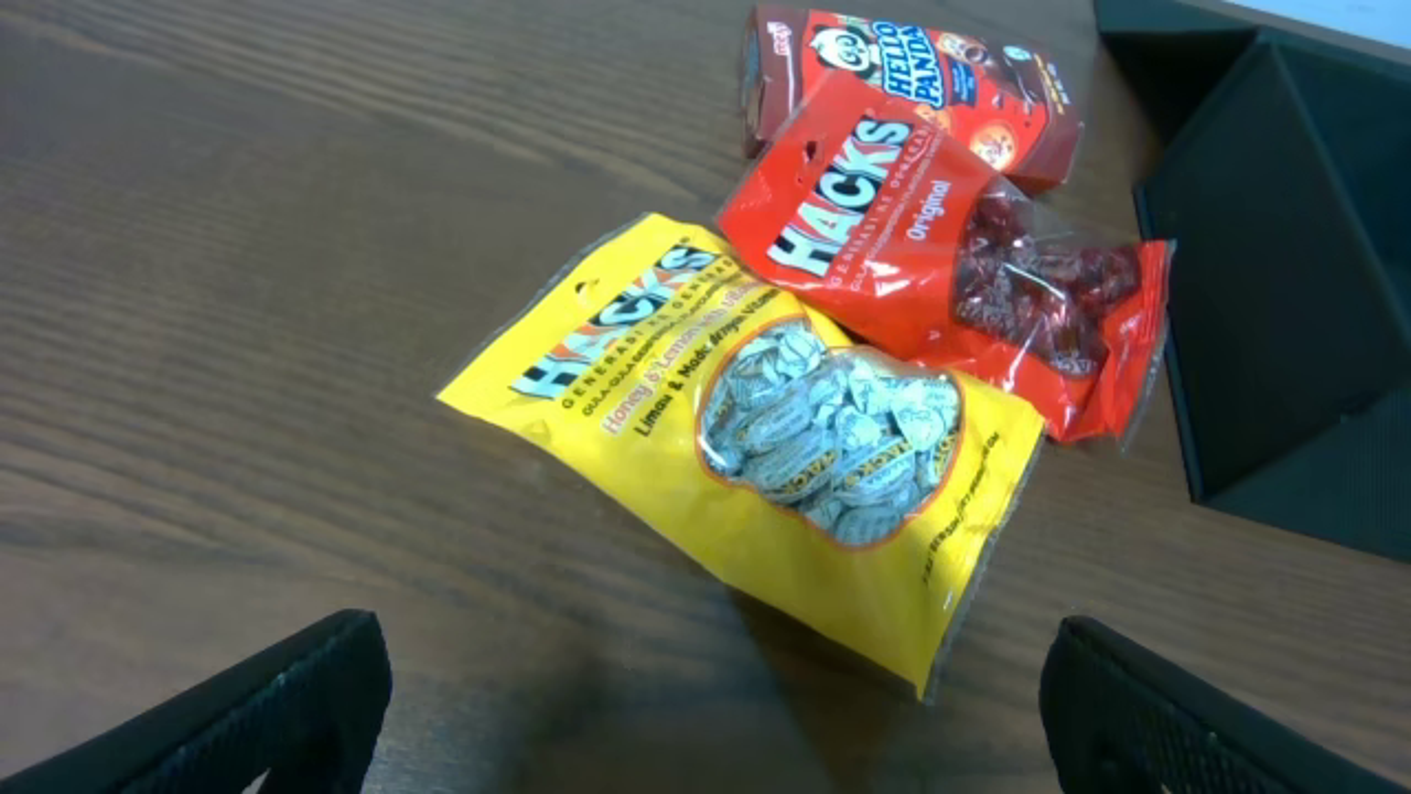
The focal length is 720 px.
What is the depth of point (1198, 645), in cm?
21.9
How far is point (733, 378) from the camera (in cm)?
19.9
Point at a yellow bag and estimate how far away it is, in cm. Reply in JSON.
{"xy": [821, 464], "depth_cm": 18.8}
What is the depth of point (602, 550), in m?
0.21
